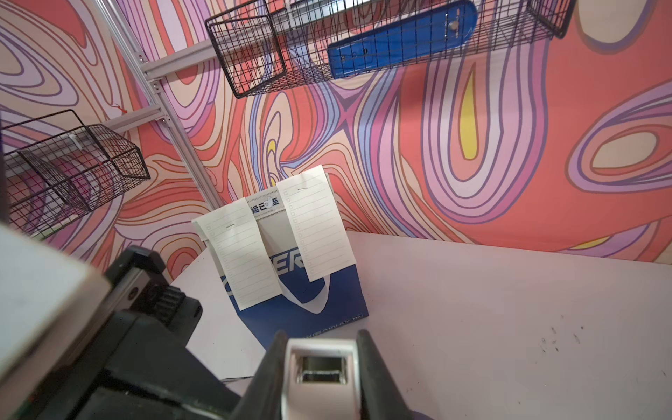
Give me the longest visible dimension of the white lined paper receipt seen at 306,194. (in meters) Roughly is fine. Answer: 0.14 m.
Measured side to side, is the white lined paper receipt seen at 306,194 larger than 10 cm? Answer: No.
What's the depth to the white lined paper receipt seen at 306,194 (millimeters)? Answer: 342 mm.
